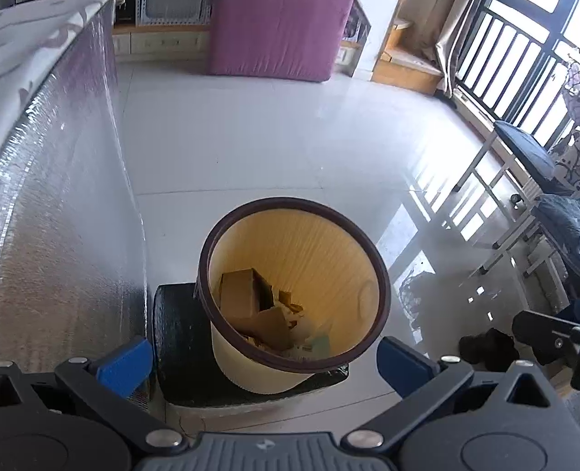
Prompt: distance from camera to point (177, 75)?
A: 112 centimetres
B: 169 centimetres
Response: B

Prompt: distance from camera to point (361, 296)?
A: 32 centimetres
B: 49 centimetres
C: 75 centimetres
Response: B

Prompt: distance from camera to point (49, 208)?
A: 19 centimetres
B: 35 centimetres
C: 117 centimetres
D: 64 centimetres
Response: A

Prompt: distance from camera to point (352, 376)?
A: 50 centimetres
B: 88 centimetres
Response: B

